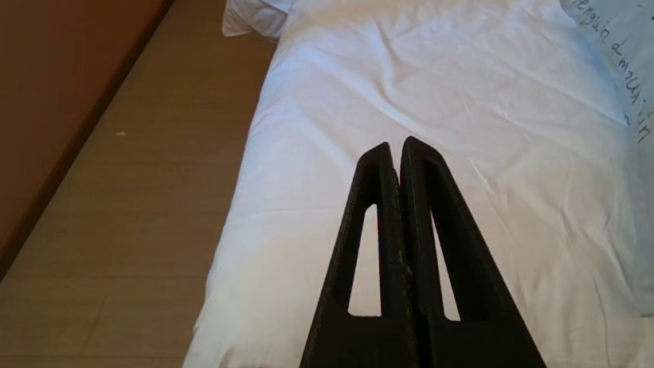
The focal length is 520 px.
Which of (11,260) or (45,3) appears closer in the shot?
(11,260)

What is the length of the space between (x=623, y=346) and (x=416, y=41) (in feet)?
1.754

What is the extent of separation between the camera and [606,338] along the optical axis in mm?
451

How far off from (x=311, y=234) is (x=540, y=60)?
464 millimetres

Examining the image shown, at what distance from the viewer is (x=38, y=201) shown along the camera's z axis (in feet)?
4.699

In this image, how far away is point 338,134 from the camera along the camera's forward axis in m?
0.653

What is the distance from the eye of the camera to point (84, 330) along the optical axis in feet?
3.885

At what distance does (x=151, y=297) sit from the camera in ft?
4.037

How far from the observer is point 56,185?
4.954ft

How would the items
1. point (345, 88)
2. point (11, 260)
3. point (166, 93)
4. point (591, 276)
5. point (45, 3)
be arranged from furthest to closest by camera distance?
point (166, 93)
point (45, 3)
point (11, 260)
point (345, 88)
point (591, 276)

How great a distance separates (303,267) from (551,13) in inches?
25.86

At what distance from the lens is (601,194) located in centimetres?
55.2

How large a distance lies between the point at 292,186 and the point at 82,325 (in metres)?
0.850

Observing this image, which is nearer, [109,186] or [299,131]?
[299,131]

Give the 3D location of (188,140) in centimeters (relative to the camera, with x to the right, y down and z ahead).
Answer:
(-42.7, -13.7, 162.6)

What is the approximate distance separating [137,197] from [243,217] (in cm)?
97.8

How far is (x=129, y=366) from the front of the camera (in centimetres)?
111.8

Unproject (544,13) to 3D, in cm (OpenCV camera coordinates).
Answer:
(37.6, -29.4, 86.6)

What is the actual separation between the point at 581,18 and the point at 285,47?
1.533 ft

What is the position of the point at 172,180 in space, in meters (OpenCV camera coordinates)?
(-0.440, -0.012, 1.504)

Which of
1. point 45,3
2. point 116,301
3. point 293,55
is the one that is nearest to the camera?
point 293,55

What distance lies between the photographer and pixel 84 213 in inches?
56.49
